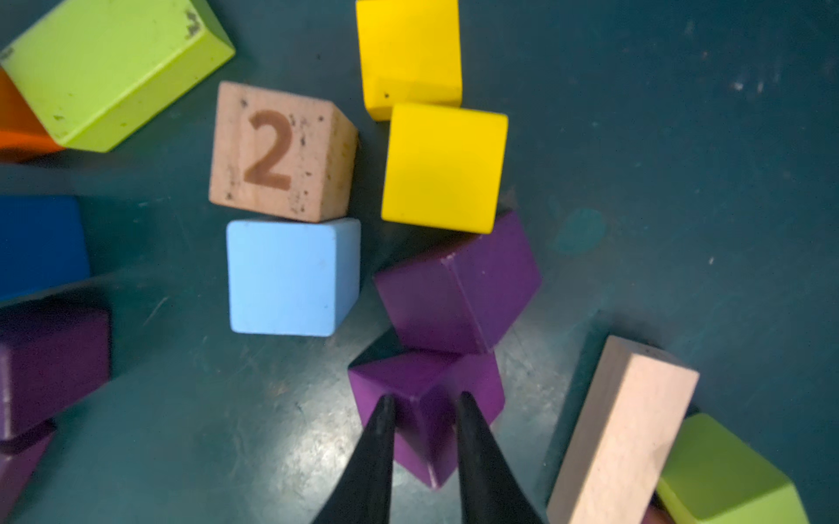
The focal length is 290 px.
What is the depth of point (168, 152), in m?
0.105
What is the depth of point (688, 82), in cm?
10.1
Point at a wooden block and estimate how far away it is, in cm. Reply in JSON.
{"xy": [639, 395], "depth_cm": 9.9}
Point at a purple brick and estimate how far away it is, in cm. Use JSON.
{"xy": [455, 295], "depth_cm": 8.2}
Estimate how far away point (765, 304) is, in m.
0.110
